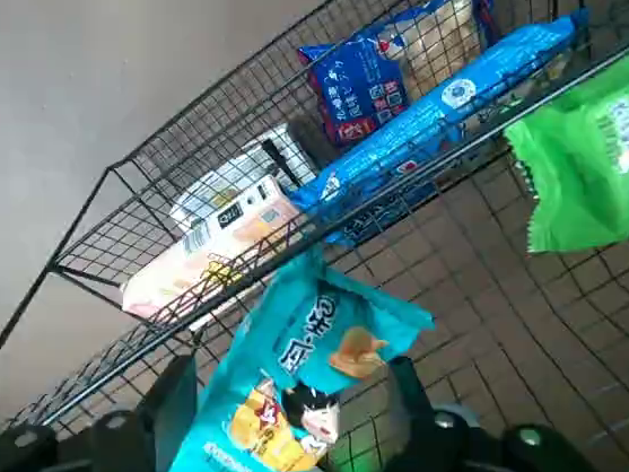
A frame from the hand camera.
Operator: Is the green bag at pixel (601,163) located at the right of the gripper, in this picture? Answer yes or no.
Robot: yes
